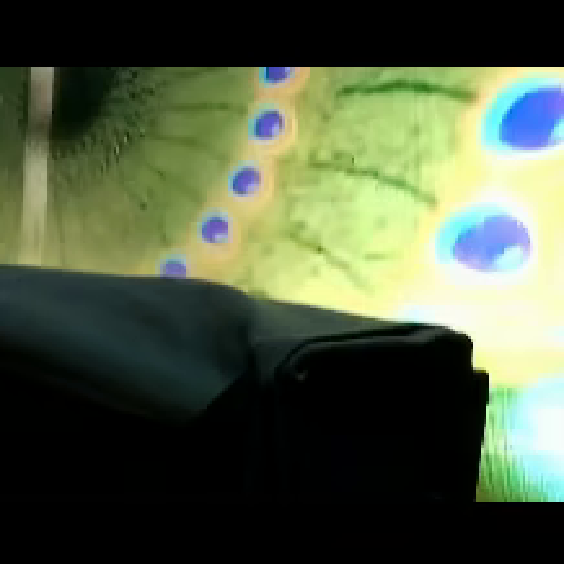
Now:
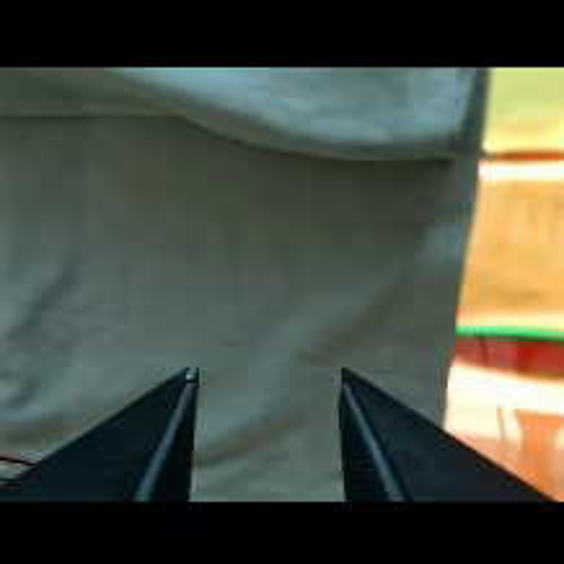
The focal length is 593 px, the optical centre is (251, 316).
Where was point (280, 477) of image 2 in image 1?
out of view
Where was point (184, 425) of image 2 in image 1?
on the gripper
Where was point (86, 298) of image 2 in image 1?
out of view
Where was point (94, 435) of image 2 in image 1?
on the gripper
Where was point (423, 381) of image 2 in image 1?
out of view
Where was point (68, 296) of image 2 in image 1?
out of view
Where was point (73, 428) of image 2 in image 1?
out of view
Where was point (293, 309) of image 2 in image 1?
out of view
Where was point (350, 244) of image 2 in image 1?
out of view
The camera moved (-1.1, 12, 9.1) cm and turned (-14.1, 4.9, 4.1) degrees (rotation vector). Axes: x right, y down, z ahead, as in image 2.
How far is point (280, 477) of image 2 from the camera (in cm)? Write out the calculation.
Same point in image 1: out of view, so can't triangulate
Depth by eye ≈ 29.4 cm
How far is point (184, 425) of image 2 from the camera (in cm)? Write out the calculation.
Same point in image 1: it moves with the camera, so can't triangulate
Depth by eye ≈ 14.4 cm
